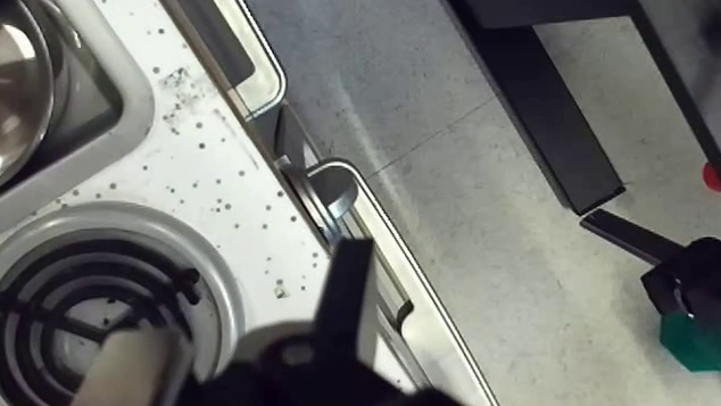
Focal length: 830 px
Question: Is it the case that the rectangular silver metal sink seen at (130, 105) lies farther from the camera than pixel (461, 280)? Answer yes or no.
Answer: No.

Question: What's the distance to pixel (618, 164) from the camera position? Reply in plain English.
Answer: 100.8 cm or so.

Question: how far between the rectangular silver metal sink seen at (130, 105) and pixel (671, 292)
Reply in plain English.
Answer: I'd say 27.6 cm.

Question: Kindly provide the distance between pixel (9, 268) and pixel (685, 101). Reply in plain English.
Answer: It's about 32.5 cm.

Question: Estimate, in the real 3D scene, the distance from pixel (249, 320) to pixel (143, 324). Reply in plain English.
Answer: Roughly 5.1 cm in a straight line.

